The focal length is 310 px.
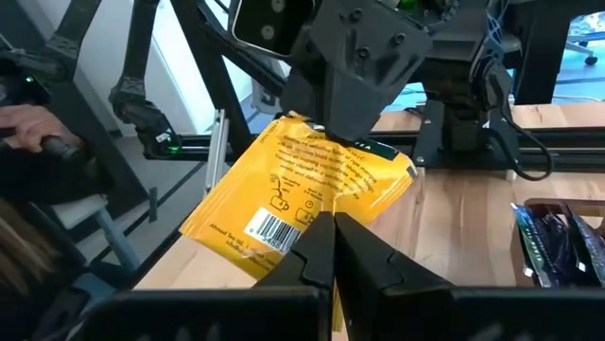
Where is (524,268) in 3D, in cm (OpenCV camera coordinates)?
(15.4, 6.9, 21.6)

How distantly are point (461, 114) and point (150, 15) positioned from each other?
0.569m

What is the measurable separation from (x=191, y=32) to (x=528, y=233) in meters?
0.465

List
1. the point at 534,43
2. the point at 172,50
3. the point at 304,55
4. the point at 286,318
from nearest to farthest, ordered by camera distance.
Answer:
1. the point at 286,318
2. the point at 304,55
3. the point at 534,43
4. the point at 172,50

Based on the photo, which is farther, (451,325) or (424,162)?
(424,162)

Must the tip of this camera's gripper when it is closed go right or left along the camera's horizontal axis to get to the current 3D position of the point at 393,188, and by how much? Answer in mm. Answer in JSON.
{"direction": "right", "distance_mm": 22}

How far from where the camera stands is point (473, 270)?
0.290 m

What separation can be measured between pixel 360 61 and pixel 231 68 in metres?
0.388

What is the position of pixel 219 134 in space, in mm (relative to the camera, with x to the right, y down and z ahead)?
(-147, -63, 510)

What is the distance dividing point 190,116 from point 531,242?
2530 mm

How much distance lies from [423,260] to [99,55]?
273.0 centimetres

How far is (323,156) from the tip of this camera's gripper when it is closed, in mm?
29

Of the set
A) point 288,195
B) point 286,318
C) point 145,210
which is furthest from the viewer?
point 145,210

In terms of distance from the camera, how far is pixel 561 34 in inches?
22.08

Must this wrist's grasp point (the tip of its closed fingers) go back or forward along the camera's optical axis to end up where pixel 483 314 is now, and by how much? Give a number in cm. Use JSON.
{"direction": "back", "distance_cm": 7.4}

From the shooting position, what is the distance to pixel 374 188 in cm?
11.7

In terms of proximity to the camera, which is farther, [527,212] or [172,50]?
[172,50]

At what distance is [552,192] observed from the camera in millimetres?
342

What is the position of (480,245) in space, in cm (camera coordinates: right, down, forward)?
(17.5, 7.5, 30.9)

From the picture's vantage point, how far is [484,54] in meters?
0.327

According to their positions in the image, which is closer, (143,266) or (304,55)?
(304,55)

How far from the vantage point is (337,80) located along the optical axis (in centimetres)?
13.6

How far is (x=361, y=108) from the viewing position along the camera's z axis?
0.134m

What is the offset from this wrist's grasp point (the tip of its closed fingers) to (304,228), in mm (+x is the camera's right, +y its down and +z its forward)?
(-12, 3, 6)

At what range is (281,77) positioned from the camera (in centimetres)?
45.3

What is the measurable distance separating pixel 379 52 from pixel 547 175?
314mm

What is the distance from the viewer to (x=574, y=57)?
2.537 meters
